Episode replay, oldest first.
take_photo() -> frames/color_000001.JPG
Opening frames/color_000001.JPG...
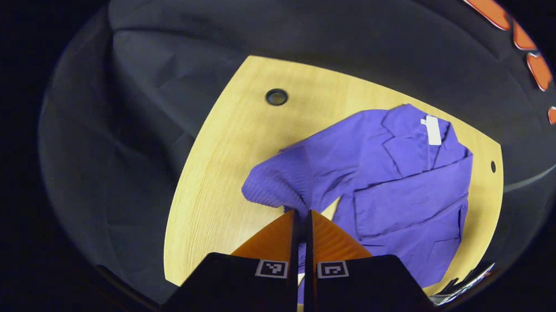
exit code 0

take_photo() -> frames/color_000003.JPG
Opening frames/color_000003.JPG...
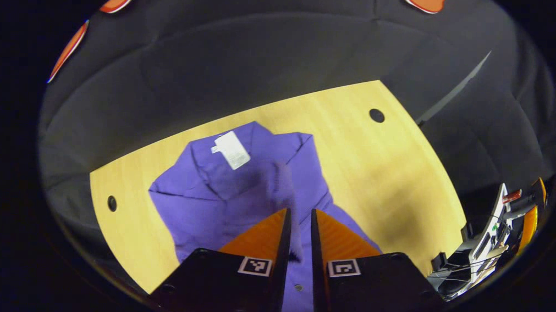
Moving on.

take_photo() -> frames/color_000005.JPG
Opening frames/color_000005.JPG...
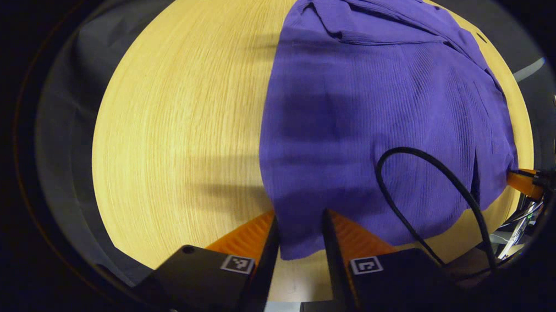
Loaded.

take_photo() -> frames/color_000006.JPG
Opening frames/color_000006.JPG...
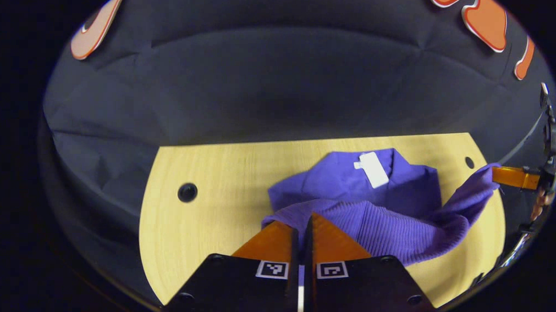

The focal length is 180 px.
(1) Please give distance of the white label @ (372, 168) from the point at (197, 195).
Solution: approx. 43.0 cm
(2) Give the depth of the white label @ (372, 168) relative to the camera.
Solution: approx. 38.2 cm
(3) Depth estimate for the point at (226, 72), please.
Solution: approx. 21.1 cm
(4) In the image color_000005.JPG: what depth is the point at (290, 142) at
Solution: approx. 15.0 cm
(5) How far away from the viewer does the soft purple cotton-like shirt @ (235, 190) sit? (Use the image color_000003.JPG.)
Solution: approx. 38.3 cm
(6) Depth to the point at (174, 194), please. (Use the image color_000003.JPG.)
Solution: approx. 37.9 cm
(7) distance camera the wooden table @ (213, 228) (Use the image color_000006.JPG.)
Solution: approx. 33.3 cm
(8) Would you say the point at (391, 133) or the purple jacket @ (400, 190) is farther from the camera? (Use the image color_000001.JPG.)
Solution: the point at (391, 133)
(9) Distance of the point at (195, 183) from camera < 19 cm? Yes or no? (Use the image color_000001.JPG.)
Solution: no
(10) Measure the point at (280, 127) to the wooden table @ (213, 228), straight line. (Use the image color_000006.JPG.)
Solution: approx. 28.8 cm
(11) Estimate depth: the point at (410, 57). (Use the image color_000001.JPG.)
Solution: approx. 23.8 cm
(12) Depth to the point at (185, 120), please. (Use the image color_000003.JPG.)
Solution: approx. 37.4 cm
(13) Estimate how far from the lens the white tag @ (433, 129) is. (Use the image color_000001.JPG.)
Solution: approx. 35.5 cm
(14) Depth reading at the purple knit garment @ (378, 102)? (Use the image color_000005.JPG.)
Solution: approx. 14.0 cm
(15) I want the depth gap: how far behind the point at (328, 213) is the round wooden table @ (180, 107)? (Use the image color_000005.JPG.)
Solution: approx. 3.7 cm
